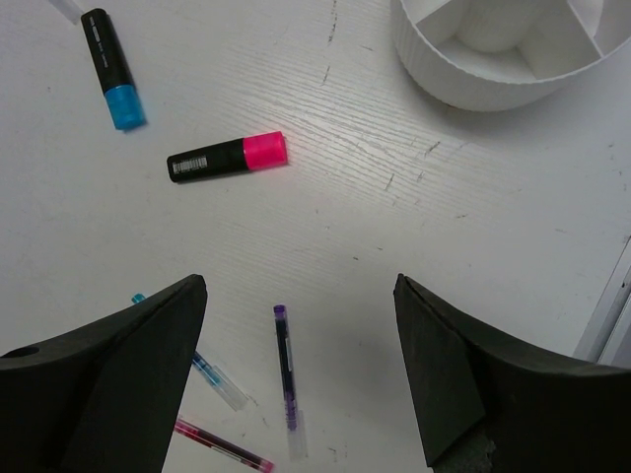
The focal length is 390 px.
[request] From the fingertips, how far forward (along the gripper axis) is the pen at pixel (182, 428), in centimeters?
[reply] Around 1.1 cm
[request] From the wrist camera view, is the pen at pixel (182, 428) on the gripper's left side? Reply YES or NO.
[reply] YES
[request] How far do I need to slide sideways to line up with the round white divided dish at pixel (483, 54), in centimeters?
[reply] Right: 12.7 cm
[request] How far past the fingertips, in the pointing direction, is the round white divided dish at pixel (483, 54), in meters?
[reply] Around 0.202 m
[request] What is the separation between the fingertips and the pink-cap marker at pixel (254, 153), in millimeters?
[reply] Around 197 mm
